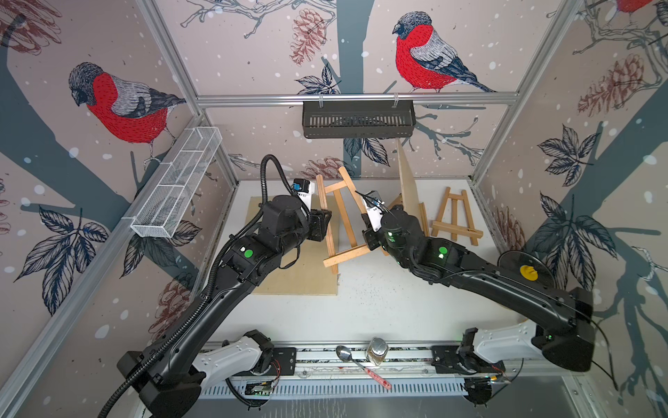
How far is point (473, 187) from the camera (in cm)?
124.7
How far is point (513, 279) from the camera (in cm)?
44.0
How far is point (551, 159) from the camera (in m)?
0.779
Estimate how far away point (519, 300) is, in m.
0.426
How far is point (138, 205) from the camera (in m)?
0.668
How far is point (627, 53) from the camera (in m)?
0.561
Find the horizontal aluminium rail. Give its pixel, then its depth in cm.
(396, 101), 91.6 cm
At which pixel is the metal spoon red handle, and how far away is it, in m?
(343, 354), 0.752 m
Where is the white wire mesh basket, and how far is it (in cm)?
(158, 218), 70.6 cm
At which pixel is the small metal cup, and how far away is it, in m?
(377, 350), 0.670 m
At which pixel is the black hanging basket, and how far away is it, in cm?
(325, 119), 107.8 cm
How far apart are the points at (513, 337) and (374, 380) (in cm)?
39.4
